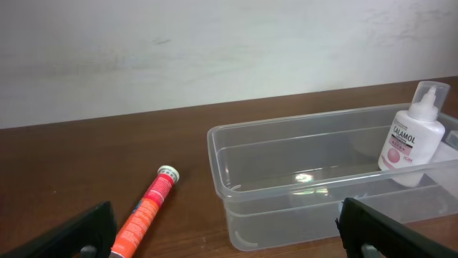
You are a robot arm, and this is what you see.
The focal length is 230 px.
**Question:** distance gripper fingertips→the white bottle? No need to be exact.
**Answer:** ~32 centimeters

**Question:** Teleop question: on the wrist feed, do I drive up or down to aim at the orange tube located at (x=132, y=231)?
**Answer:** Down

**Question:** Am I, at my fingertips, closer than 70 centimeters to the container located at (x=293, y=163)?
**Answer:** Yes

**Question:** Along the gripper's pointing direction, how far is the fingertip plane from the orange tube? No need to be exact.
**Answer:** ~11 centimeters

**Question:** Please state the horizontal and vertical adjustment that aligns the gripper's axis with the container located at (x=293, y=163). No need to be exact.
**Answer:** Right by 10 centimeters, down by 13 centimeters

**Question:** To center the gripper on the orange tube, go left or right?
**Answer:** Left

